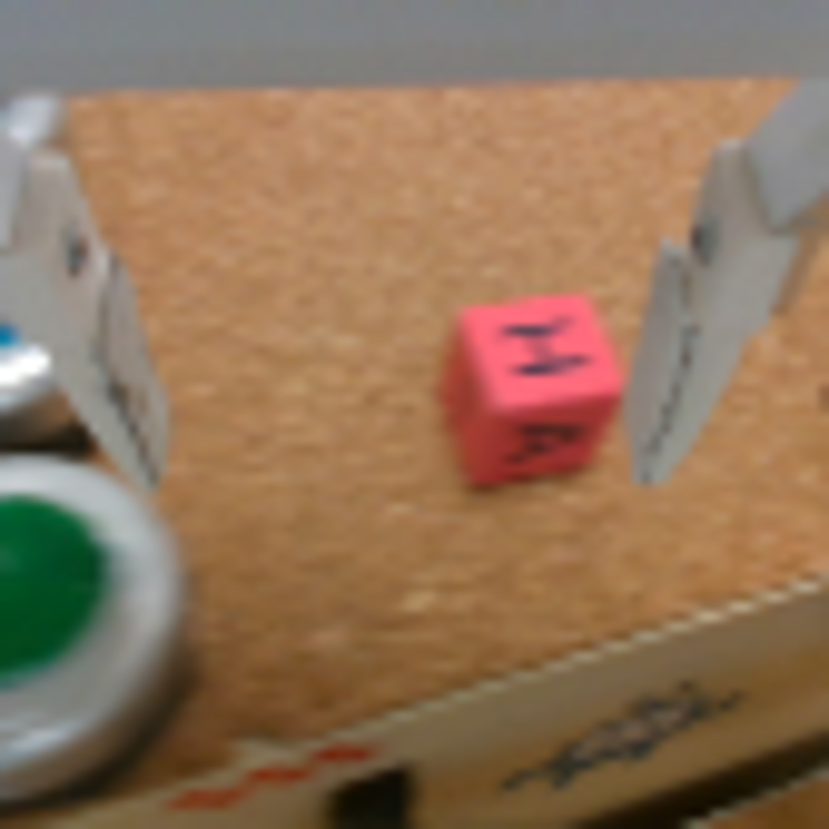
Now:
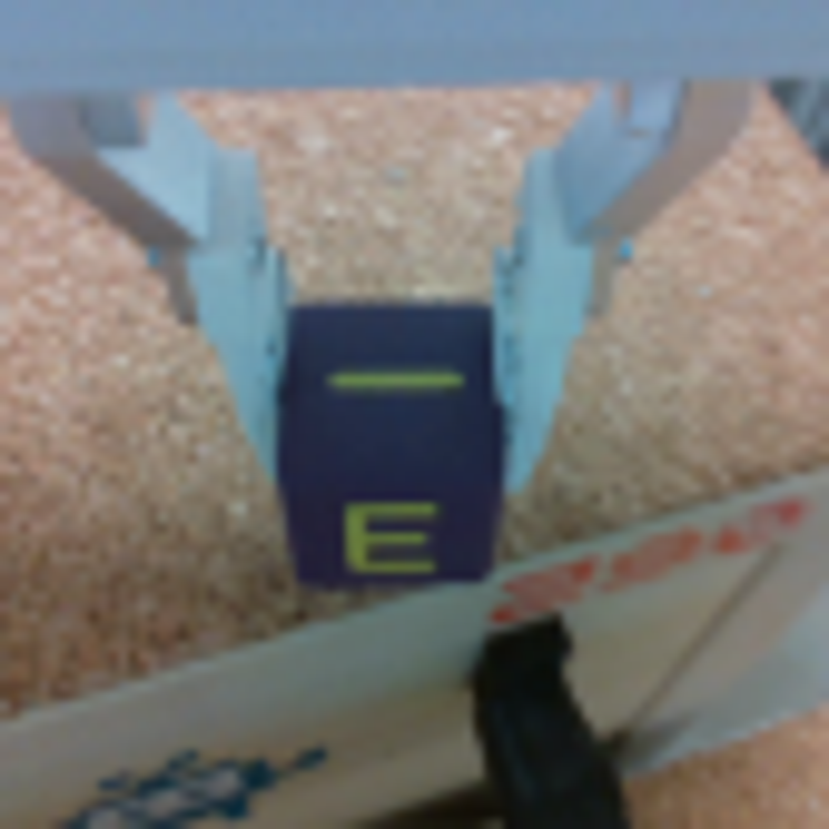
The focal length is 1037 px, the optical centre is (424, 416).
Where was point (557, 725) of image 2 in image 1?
out of view
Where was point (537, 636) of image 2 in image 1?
out of view
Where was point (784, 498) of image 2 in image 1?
out of view
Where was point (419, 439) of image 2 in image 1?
out of view
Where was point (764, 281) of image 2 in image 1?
out of view
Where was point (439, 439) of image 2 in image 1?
out of view
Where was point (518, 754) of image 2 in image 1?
out of view
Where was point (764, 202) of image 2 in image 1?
out of view
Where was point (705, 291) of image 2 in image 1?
out of view
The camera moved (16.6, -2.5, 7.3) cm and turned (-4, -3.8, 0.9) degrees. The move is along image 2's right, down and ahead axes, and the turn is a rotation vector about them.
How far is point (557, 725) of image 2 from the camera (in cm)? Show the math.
Match in image 1: out of view, so can't triangulate
Depth ≈ 25.9 cm
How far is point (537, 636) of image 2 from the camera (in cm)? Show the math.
Match in image 1: out of view, so can't triangulate
Depth ≈ 25.7 cm
